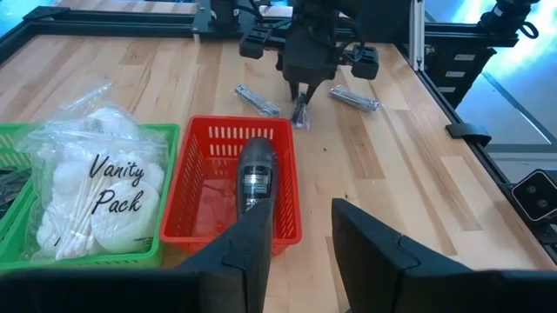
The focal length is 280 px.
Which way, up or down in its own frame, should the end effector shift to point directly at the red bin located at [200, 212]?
down
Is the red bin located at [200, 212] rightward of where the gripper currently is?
no
